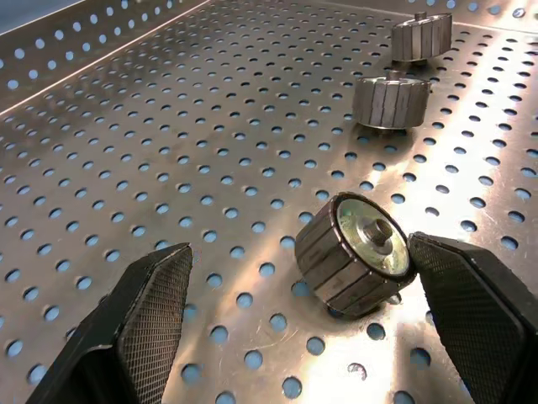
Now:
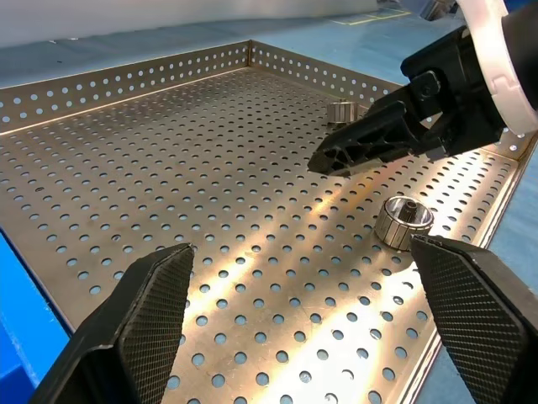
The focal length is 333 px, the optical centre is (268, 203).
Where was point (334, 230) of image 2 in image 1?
hidden
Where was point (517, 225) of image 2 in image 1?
out of view
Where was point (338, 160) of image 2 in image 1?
moved
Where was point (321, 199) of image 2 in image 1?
hidden
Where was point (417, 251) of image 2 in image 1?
on the gripper
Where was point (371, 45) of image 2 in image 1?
out of view
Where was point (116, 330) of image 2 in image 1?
on the gripper
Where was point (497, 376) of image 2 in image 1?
on the gripper
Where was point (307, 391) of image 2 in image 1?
out of view
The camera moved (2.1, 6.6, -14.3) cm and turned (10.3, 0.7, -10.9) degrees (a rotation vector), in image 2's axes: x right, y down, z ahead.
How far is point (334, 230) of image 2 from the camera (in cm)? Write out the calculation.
Match in image 1: hidden, so can't triangulate
Depth by eye ≈ 25.3 cm
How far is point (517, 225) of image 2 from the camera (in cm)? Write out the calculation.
Match in image 1: out of view, so can't triangulate
Depth by eye ≈ 28.7 cm
